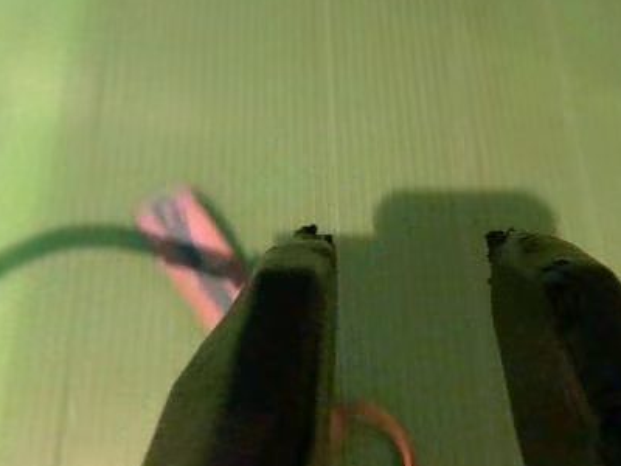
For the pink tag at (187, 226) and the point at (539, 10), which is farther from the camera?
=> the point at (539, 10)
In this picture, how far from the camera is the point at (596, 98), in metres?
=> About 0.173 metres.
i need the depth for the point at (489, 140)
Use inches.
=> Maybe 6.6 inches.
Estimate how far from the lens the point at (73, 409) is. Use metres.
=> Looks like 0.139 metres.
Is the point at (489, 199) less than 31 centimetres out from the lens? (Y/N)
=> Y
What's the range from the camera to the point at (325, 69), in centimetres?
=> 17.4 centimetres from the camera.
